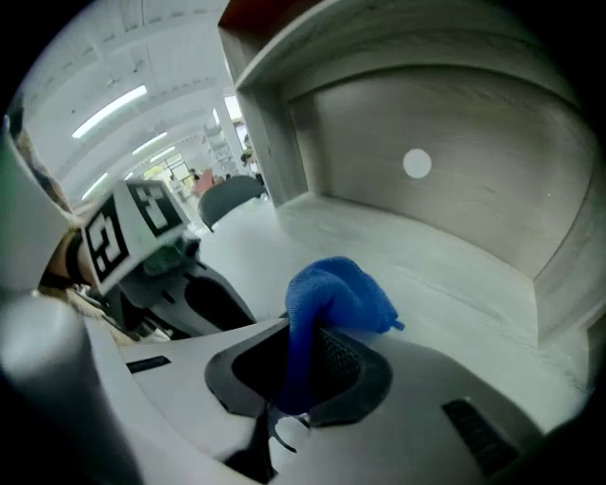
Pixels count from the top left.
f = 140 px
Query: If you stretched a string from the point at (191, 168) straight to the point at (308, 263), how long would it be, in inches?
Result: 175 inches
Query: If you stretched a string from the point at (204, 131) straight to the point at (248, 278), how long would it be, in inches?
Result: 175 inches
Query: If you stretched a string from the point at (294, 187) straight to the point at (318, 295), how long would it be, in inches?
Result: 16 inches
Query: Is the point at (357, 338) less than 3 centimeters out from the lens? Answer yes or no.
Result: no
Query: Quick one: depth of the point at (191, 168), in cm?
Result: 292 centimeters
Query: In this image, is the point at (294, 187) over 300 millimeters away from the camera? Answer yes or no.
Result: yes
